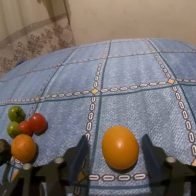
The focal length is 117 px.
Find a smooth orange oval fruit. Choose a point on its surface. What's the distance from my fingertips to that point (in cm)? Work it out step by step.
Where the fingertips would meet: pixel (115, 139), depth ≈ 12.9 cm
Smooth orange oval fruit: pixel (120, 147), depth ≈ 9.6 cm
Forward = object depth - fingertip depth = 9.6 - 12.9 = -3.3 cm
Right of the fingertips ≈ 0.4 cm
Down from the fingertips ≈ -0.2 cm
Distance = sqrt(forward^2 + right^2 + down^2) = sqrt((-3.3)^2 + 0.4^2 + (-0.2)^2) = 3.3 cm
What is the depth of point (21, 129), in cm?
13.2
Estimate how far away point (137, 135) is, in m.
0.13
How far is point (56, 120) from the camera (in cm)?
16.0
